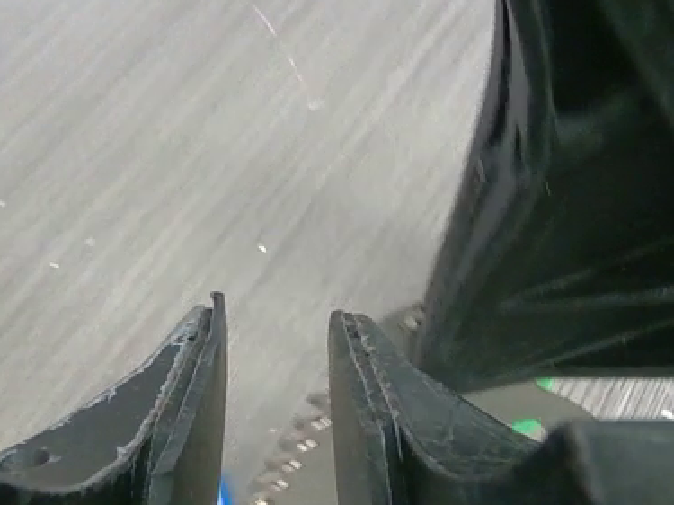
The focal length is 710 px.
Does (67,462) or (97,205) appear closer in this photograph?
(67,462)

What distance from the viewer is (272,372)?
31.1cm

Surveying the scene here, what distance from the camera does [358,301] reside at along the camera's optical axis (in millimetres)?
327

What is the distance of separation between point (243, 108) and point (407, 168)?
10.0cm

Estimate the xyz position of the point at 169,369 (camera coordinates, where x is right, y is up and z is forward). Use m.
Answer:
(-0.025, -0.017, 0.104)

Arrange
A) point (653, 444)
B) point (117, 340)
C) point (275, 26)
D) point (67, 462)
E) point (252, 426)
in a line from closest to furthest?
point (653, 444)
point (67, 462)
point (252, 426)
point (117, 340)
point (275, 26)

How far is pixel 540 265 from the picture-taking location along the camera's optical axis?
13.1cm

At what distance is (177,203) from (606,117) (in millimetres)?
290

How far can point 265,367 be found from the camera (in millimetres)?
313

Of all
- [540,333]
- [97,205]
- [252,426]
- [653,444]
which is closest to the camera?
[653,444]

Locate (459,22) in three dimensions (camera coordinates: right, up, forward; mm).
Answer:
(71, 135, 415)

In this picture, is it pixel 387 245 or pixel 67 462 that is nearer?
pixel 67 462

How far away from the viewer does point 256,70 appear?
0.407m

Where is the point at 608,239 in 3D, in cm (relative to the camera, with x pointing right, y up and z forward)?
(4.6, 0.2, 12.3)

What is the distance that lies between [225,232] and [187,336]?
0.770ft

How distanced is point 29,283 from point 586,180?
30.4 centimetres

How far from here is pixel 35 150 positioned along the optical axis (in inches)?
15.31

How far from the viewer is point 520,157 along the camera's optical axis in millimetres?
110

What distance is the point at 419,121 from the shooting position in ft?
1.240

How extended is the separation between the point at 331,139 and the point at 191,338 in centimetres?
26.9

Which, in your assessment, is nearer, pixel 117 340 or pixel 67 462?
pixel 67 462

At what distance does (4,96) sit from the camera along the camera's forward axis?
41.2 cm

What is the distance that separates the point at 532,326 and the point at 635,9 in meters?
0.075
